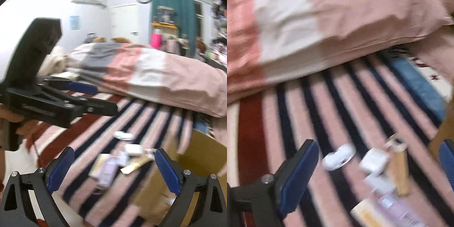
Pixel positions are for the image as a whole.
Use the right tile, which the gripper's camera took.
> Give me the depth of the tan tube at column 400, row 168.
~31.0 centimeters.
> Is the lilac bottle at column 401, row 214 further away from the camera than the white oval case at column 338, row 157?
Nope.
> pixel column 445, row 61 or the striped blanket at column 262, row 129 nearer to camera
The striped blanket at column 262, row 129.
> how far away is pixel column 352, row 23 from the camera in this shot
~44.2 centimeters.
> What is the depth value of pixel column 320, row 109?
~42.6 centimeters.
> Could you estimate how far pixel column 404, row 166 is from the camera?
~31.0 centimeters.
